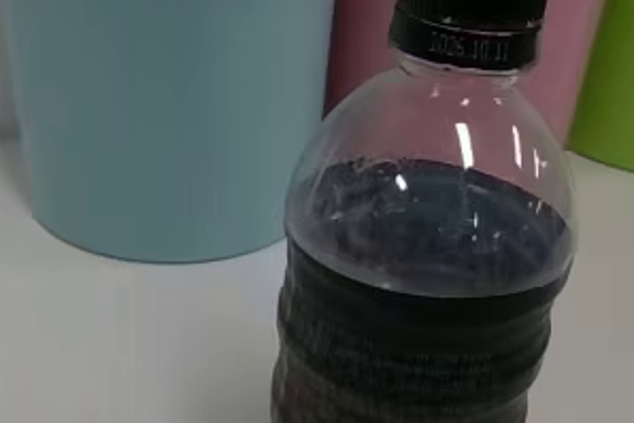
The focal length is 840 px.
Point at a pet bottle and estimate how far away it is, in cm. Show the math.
Pixel: (418, 309)
Endpoints: (286, 272), (558, 295)
Span in pixels = √((558 − 286)² + (295 − 272)²) = 273 px
Physical span ≈ 6.3 cm
Distance from the camera = focal length × physical span / span in pixels = 840 × 6.3 / 273 = 19.4 cm
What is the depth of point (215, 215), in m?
0.394
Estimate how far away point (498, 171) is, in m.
0.176
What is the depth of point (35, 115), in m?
0.384
